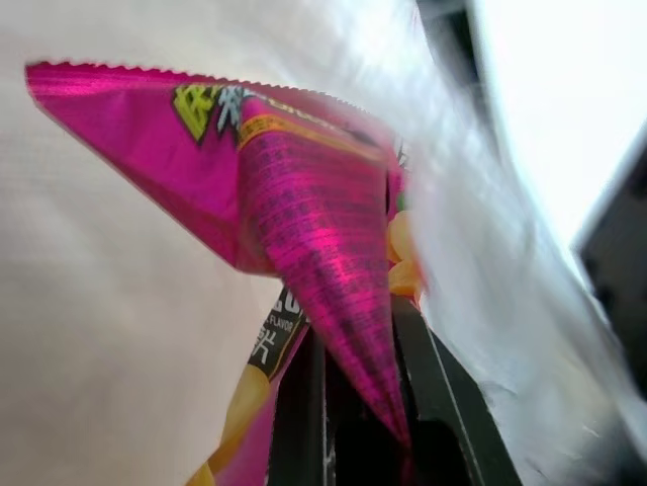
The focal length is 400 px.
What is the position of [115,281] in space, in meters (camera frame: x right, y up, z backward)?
(-0.073, -0.014, -0.142)

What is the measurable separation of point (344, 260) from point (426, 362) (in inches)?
0.88

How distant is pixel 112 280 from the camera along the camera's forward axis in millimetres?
141

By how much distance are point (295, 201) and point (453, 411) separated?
3.9 cm

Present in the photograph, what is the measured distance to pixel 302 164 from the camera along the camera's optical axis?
6.3 centimetres

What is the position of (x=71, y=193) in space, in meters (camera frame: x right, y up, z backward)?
(-0.081, 0.016, -0.129)

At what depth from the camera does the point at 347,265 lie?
61 mm

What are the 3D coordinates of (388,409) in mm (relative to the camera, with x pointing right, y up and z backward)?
(11, -25, -60)

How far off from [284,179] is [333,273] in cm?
1.6

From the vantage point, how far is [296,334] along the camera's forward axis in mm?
117

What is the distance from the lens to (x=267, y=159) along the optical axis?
0.200 ft

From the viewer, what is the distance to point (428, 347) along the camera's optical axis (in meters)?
0.068

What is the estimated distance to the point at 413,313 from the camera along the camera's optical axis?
74 millimetres

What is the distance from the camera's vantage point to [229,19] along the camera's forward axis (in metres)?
0.217

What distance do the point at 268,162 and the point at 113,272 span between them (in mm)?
107

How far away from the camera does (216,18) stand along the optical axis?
20.6 cm

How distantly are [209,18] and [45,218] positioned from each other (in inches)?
5.35

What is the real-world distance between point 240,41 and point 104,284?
0.158m
